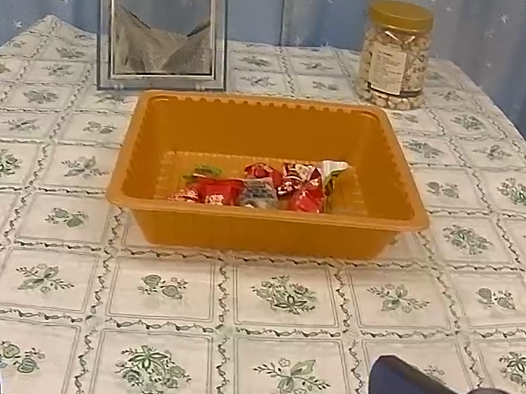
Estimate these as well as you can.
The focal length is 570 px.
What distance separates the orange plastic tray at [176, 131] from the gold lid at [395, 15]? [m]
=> About 0.36 metres
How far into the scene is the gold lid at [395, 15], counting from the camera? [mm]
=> About 701 millimetres
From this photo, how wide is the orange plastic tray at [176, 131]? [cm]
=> About 28 centimetres
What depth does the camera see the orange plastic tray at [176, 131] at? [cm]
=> About 63 centimetres
